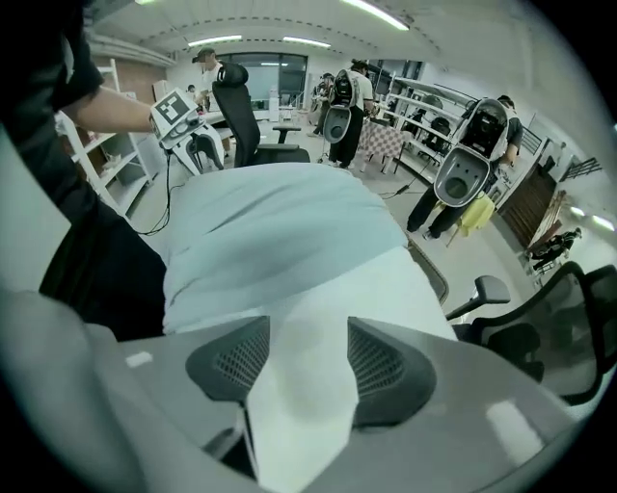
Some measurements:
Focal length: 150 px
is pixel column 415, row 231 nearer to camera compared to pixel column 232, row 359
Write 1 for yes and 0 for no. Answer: 0
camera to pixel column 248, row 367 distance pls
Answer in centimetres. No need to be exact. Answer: Roughly 8 cm.
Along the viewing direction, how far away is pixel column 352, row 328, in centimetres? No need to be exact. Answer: 10 cm or so.
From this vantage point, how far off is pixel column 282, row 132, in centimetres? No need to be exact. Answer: 107 cm, roughly.
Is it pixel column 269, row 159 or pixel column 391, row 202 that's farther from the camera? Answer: Pixel column 391, row 202, by depth.
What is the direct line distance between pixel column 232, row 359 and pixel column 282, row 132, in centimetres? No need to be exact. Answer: Approximately 147 cm.
